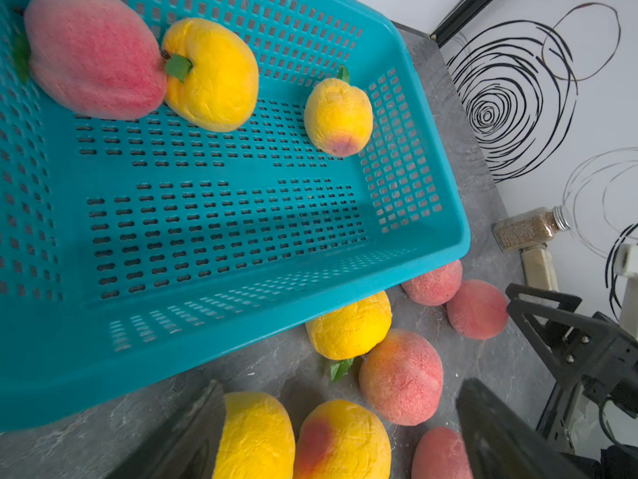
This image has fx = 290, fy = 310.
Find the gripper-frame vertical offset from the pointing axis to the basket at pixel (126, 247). Down by 2.1 cm.
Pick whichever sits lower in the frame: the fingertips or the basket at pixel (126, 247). The fingertips.
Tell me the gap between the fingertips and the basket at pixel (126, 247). 19.7 cm.
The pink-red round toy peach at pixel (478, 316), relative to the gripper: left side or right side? Right.
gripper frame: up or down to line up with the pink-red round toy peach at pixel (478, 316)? Down.
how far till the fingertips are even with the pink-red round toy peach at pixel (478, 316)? 21.7 cm.
